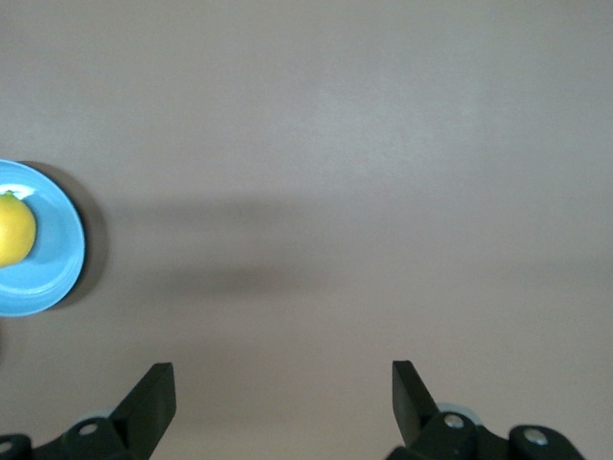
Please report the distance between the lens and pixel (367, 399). It's about 52.0 cm away.
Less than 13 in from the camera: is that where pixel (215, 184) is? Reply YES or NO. NO
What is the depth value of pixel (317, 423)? About 52.6 cm from the camera.
